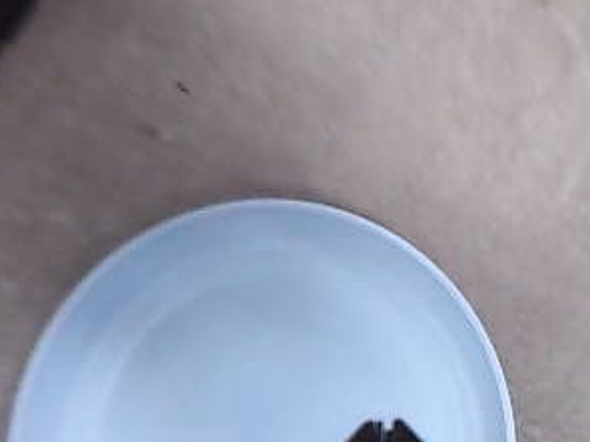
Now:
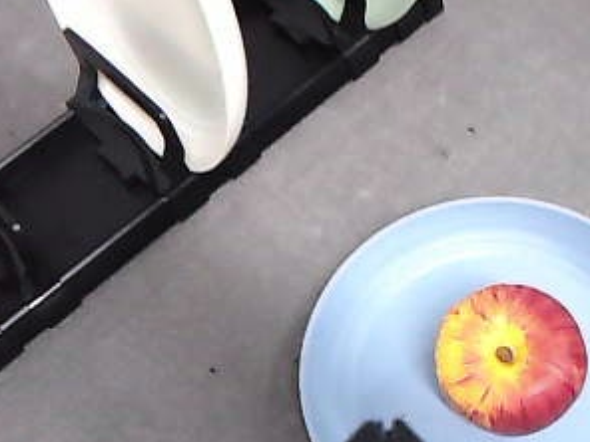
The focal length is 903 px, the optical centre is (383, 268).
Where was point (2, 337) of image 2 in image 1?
out of view
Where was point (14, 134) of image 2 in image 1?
out of view
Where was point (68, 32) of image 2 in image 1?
out of view
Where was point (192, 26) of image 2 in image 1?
out of view
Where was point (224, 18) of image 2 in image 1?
out of view
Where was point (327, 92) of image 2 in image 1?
out of view
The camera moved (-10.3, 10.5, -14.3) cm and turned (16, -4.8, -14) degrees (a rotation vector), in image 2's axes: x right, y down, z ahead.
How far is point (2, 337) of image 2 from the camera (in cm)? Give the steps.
In image 1: out of view, so can't triangulate
Estimated depth ≈ 51.5 cm
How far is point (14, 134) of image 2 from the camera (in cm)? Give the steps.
In image 1: out of view, so can't triangulate
Estimated depth ≈ 61.2 cm
